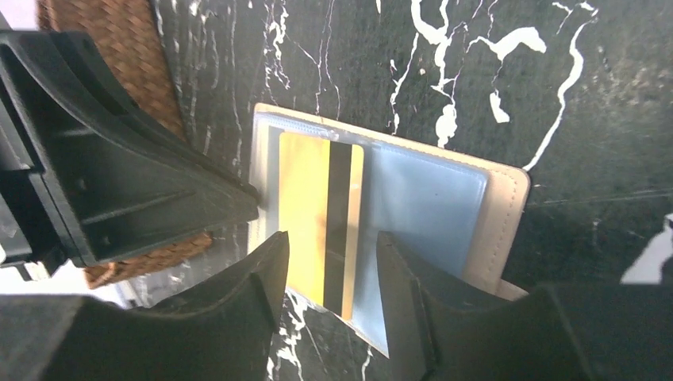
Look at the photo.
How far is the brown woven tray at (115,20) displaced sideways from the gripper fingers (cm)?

Left: 18.3 cm

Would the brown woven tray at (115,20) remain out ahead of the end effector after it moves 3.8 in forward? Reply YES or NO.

YES

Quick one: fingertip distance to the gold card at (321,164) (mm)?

36 mm

